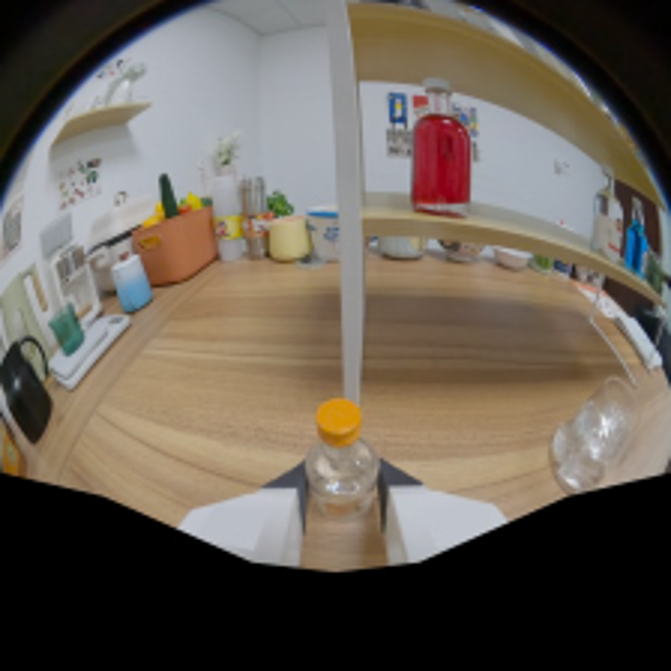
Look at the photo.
Operator: Which is the more distant of the orange basket @ (181,244) and the wooden shelf @ (495,226)?
a: the orange basket
b: the wooden shelf
Robot: a
Operator: Which is the more distant of the spot at pixel (223,172) and the wooden countertop @ (435,360)?
a: the spot at pixel (223,172)
b: the wooden countertop @ (435,360)
Robot: a
Operator: Which is the more distant of the white post @ (348,226) and the spot at pixel (396,175)?
a: the white post @ (348,226)
b: the spot at pixel (396,175)
Robot: b
